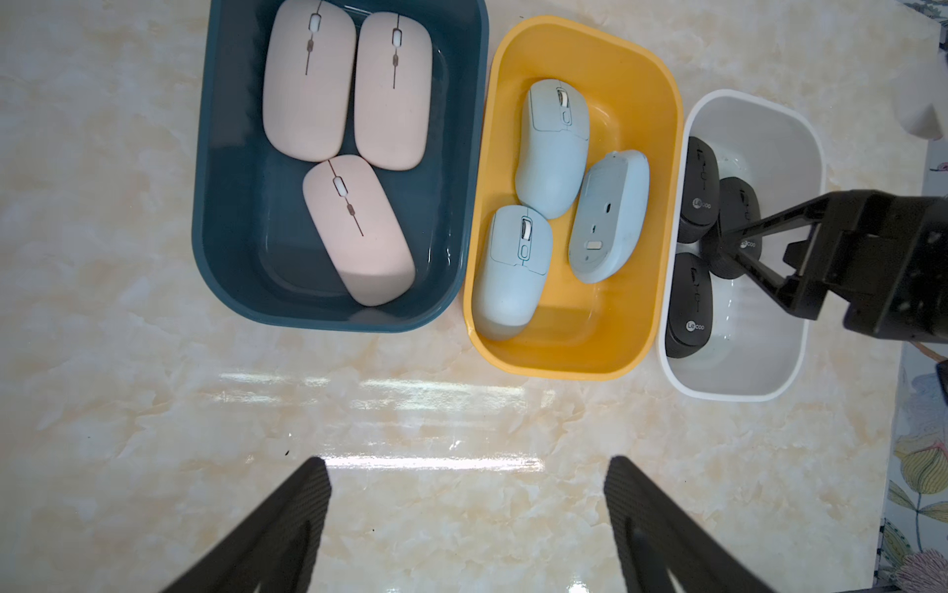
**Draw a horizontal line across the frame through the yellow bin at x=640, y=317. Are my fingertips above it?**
No.

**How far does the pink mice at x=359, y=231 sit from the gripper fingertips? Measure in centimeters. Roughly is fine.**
The gap is 20 cm.

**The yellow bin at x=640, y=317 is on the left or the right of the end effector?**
Right.

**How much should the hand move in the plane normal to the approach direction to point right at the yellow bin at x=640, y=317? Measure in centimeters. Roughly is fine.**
You'd move 14 cm right and 6 cm down.

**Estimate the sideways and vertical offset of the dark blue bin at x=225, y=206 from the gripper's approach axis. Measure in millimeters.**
Shift 157 mm left and 37 mm up.

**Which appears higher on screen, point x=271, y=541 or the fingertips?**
In the image, the fingertips appear higher than point x=271, y=541.

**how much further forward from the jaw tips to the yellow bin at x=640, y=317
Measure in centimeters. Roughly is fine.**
Roughly 18 cm.

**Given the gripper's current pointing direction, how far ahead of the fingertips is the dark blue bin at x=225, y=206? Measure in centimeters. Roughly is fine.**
About 15 cm along the axis.

